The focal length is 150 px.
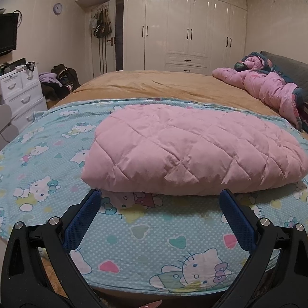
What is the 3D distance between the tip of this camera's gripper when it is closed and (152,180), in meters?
0.096

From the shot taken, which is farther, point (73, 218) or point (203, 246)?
point (203, 246)

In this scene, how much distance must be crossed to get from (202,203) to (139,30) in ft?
9.282

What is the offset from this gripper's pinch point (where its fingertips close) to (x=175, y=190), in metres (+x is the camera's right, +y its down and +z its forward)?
(0.031, 0.030, 0.106)

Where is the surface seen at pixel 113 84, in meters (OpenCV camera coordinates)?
(-0.308, -0.528, 0.991)

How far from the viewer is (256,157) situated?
0.780 ft

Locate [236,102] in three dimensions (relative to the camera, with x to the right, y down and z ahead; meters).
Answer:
(0.529, -0.329, 0.790)

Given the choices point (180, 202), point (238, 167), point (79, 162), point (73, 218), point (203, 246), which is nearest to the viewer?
point (73, 218)

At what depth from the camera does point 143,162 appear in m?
0.226

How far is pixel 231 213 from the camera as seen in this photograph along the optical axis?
0.282 feet

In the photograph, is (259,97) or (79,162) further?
(259,97)

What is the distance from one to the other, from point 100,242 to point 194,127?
0.918 feet

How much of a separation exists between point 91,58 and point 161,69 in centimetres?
171.0

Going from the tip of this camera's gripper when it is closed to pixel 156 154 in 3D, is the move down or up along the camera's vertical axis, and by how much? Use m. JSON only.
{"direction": "up", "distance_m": 0.030}

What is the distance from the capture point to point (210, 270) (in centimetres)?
16.1

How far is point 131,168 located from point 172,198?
10.6cm

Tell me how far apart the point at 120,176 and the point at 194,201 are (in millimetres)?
148

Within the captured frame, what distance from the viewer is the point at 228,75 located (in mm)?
1322

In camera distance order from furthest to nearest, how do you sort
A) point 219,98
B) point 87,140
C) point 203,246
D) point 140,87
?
point 140,87 → point 219,98 → point 87,140 → point 203,246

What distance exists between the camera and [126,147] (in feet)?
0.798

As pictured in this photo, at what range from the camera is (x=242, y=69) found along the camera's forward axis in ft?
3.984

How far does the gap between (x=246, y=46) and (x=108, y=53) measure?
285.6 cm

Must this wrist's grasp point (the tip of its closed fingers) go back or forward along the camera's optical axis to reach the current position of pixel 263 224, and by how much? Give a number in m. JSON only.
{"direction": "back", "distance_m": 0.073}

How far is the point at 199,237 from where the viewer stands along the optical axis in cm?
20.8

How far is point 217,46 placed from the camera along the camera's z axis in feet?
6.672

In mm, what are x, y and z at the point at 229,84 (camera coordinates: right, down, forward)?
(845, -785, 1348)

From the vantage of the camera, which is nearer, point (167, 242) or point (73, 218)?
point (73, 218)
